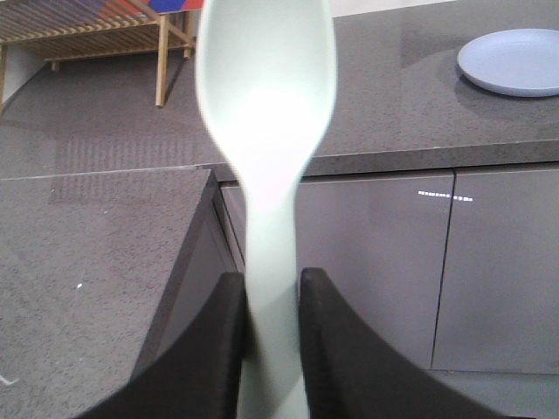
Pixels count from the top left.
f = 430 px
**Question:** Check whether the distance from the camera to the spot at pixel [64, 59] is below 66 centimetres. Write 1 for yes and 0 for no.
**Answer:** 0

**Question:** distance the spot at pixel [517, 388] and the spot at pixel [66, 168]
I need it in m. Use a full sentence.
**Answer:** The 3D distance between the spot at pixel [517, 388] and the spot at pixel [66, 168] comes to 1.219 metres.

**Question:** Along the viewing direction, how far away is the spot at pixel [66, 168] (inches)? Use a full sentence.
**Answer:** The spot at pixel [66, 168] has a depth from the camera of 32.2 inches.

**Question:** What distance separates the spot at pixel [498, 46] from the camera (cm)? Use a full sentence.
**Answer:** The spot at pixel [498, 46] appears at a camera distance of 82.9 centimetres.

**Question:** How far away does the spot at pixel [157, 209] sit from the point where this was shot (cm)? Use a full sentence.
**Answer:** In camera coordinates, the spot at pixel [157, 209] has a depth of 67.5 centimetres.

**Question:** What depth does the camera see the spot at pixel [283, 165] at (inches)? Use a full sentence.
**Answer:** Along the camera's viewing axis, the spot at pixel [283, 165] is 5.0 inches out.

